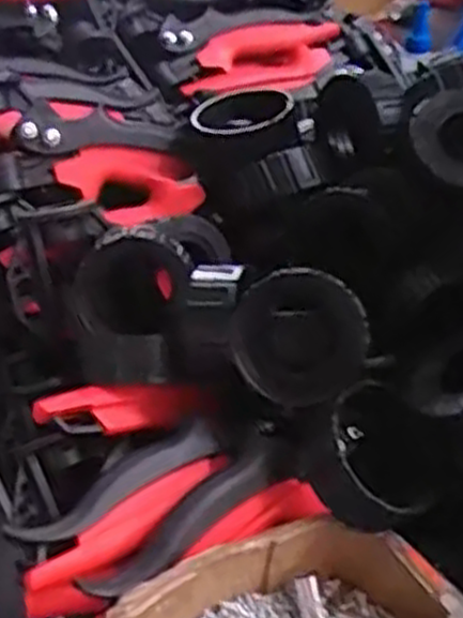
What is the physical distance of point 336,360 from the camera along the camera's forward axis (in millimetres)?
435

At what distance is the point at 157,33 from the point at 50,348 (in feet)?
1.020

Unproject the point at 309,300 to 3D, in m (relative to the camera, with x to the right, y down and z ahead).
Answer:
(0.040, -0.004, 0.433)

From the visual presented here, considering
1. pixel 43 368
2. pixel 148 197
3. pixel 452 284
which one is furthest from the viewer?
pixel 148 197

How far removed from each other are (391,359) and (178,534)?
0.141 meters

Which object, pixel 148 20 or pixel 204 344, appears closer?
pixel 204 344

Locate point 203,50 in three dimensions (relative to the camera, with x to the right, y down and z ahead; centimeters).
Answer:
(-2.3, -21.3, 69.6)

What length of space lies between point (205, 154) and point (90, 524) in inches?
9.87

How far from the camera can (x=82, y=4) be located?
63.4 cm

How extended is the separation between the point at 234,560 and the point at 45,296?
200 mm

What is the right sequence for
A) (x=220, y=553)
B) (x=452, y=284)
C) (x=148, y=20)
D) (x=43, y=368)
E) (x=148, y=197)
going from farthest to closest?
(x=148, y=20) > (x=148, y=197) > (x=43, y=368) > (x=452, y=284) > (x=220, y=553)

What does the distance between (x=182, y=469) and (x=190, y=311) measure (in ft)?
0.279

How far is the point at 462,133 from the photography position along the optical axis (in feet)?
1.540

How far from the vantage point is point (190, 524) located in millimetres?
400

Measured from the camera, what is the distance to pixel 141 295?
47.7 centimetres

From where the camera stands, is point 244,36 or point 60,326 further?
point 244,36

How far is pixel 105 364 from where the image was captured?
0.457 metres

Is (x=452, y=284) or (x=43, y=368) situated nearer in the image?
(x=452, y=284)

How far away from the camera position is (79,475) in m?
0.463

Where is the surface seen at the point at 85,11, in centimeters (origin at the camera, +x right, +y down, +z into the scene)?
(-11.2, -22.7, 63.8)

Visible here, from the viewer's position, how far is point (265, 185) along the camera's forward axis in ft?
1.674

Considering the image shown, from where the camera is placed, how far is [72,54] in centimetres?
63.2

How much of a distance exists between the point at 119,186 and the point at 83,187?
0.076 ft
